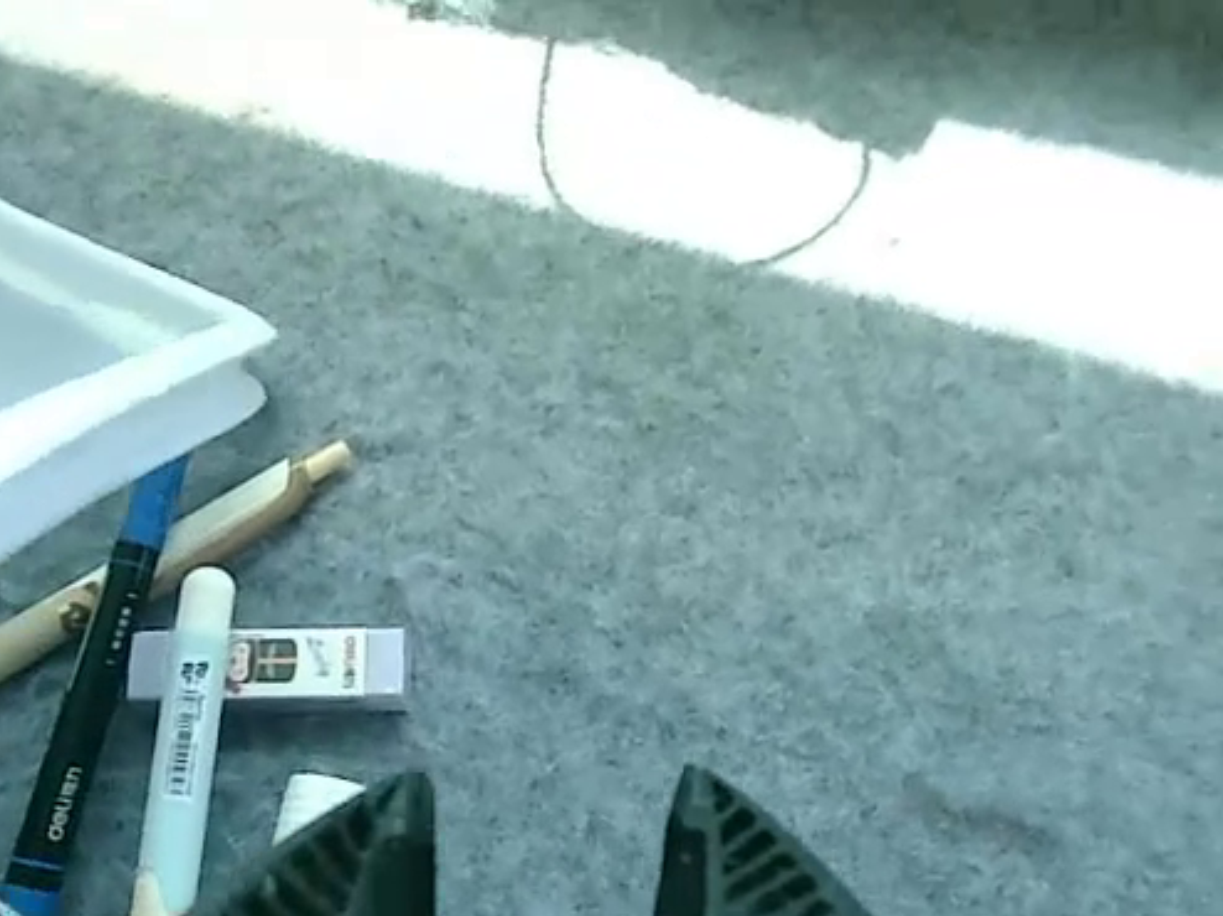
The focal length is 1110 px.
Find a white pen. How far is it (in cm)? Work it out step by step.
Location: (201, 632)
Opposite edges: (154, 758), (213, 767)
Apparent size = √((213 - 154)² + (767 - 758)²) = 60 px
Real size ≈ 1.2 cm
Depth = focal length × real size / apparent size = 1110 × 1.2 / 60 = 22.2 cm
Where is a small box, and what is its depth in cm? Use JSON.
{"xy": [283, 667], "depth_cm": 24.2}
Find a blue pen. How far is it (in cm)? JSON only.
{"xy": [35, 872], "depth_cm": 22.8}
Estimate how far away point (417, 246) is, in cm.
30.3
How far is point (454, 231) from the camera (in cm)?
30.5
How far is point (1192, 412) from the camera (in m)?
0.288
